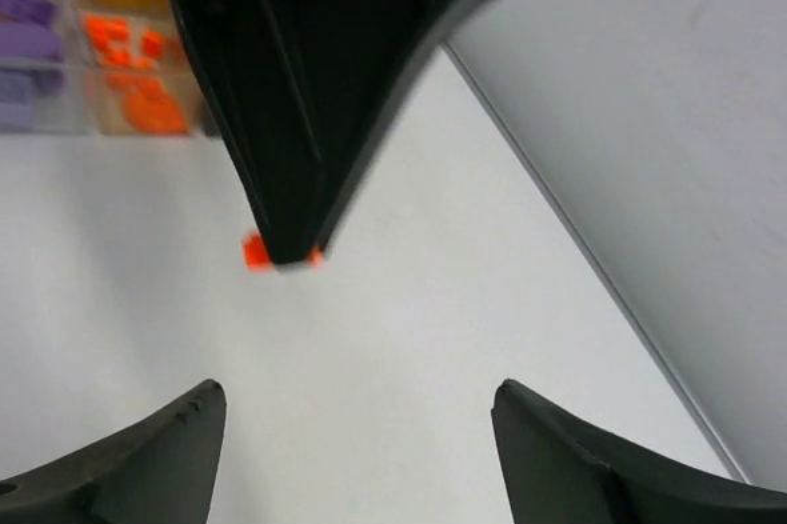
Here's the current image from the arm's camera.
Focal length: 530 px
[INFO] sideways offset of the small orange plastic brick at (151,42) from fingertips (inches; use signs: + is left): 7
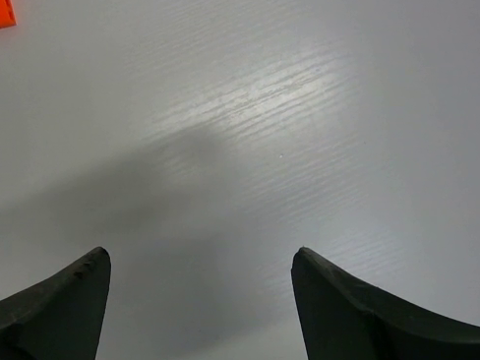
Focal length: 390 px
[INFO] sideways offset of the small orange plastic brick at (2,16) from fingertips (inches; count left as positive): 4
